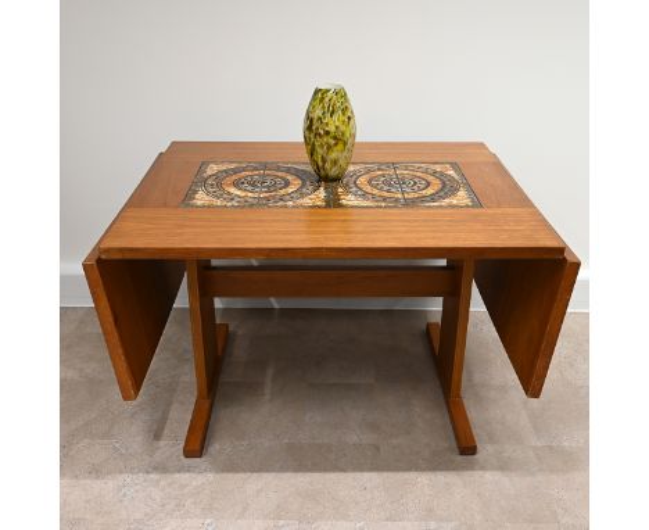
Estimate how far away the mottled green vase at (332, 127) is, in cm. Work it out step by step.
Opposite edges: (329, 86), (329, 182)
Real size: about 25.5 cm
Size in pixels = 182 - 86 = 96 px
Focal length: about 680 px
Distance from the camera = focal length * real size / size in pixels = 680 * 25.5 / 96 = 180.6 cm
